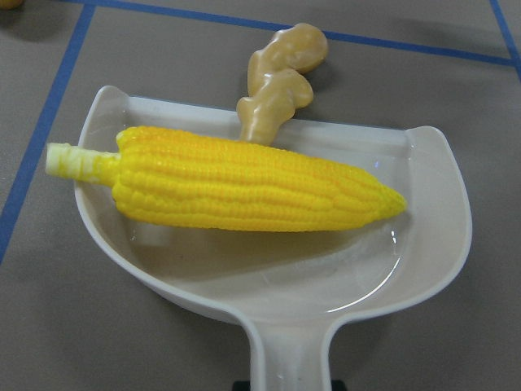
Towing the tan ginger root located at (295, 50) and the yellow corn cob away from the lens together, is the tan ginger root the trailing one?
No

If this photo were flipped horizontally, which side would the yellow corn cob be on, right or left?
Right

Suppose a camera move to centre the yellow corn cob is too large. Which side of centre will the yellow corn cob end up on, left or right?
Right

